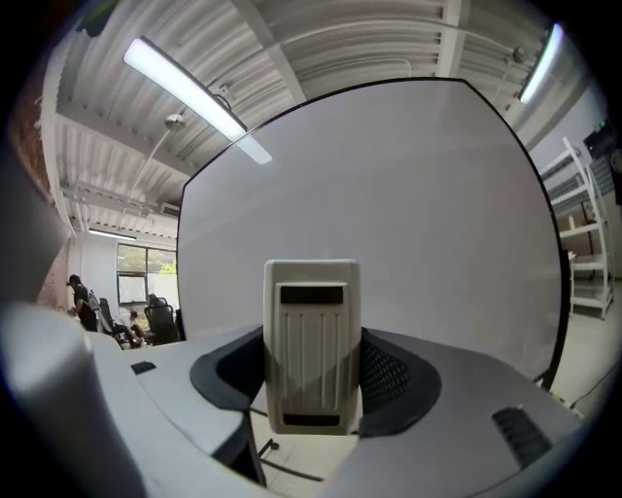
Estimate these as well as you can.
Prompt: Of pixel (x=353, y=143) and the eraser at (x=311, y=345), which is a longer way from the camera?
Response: Pixel (x=353, y=143).

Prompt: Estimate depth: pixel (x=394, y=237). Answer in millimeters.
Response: 215 mm.

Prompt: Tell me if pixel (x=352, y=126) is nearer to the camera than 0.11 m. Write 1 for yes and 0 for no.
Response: 0

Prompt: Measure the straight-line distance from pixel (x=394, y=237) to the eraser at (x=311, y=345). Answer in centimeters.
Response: 20.7 cm.

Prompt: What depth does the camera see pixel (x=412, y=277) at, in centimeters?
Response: 19.8 cm.

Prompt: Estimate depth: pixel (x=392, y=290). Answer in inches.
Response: 8.2 in.

